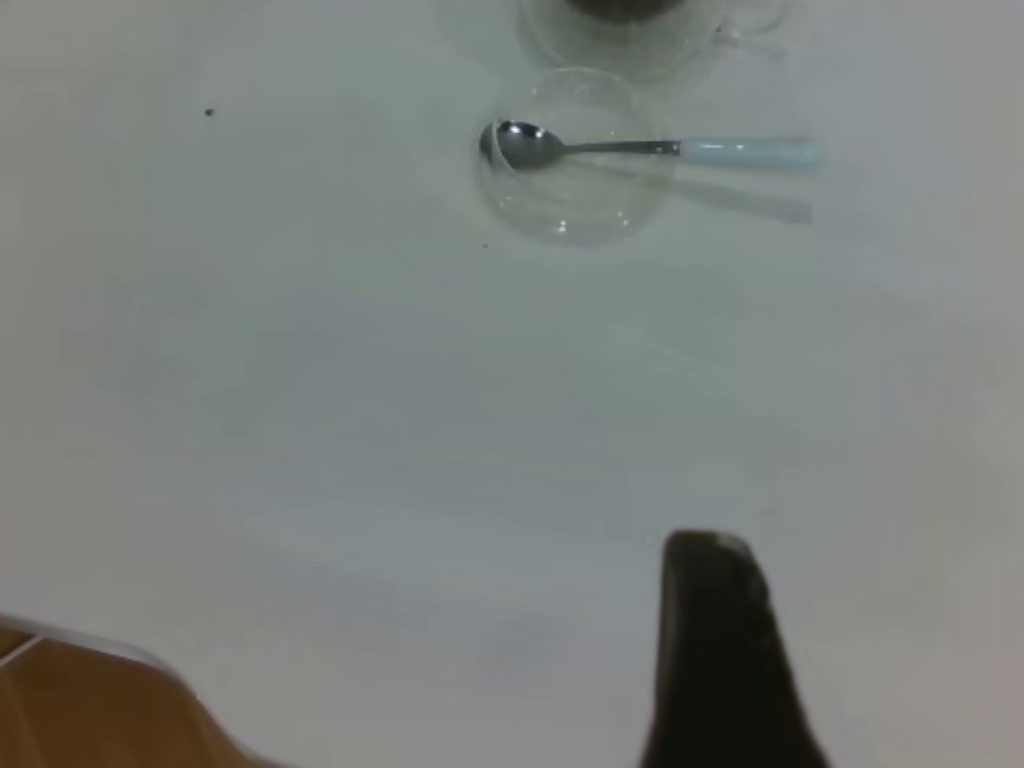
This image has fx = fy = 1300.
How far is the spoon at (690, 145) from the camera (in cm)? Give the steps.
Real size ≈ 14.8 cm
Endpoints: (479, 145), (819, 145)
Apparent size = 819 - 479 = 340 px
Distance from the camera = focal length * real size / apparent size = 1300 * 14.8 / 340 = 56.6 cm
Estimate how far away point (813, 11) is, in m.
0.607
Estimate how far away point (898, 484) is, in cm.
48.9
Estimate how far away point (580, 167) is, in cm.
56.6
